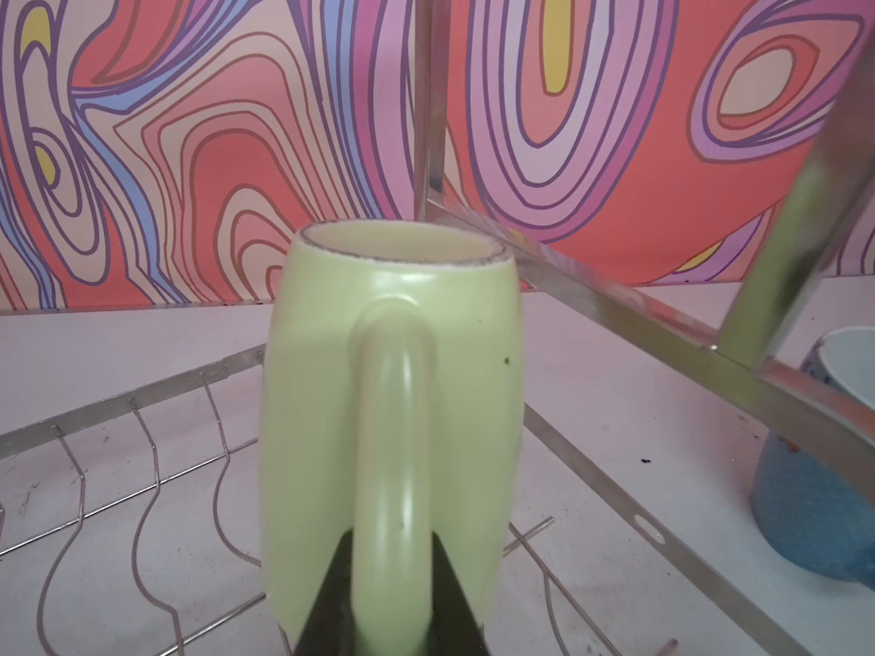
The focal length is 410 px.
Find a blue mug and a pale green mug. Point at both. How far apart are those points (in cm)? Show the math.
Blue mug: at (830, 539), depth: about 19.5 cm
Pale green mug: at (394, 354), depth: about 7.9 cm
Difference in the image plane: about 22.6 cm
Depth difference = 19.5 - 7.9 = 11.6 cm
Distance = sqrt(difference in the image plane^2 + depth difference^2) = sqrt(22.6^2 + 11.6^2) = 25.4 cm
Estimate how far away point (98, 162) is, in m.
0.395
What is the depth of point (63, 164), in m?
0.394
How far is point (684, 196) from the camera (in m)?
0.438
